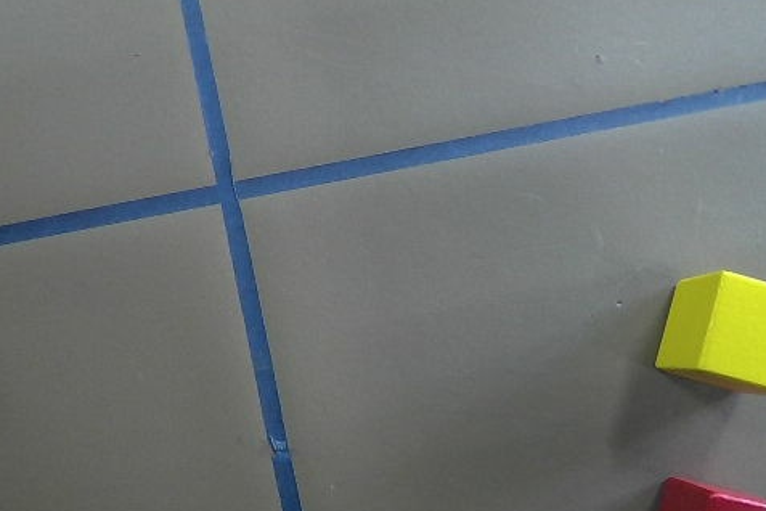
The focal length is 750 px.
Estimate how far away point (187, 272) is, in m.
0.380
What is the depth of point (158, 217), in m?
0.380
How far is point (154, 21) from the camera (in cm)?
38.2
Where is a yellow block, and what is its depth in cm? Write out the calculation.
Location: (737, 330)
Edges: (724, 386), (754, 279)
Apparent span = sqrt((754 - 724)**2 + (386 - 279)**2) = 111 px
True span ~ 5.1 cm
Depth = focal length * true span / apparent span = 750 * 5.1 / 111 = 34.5 cm
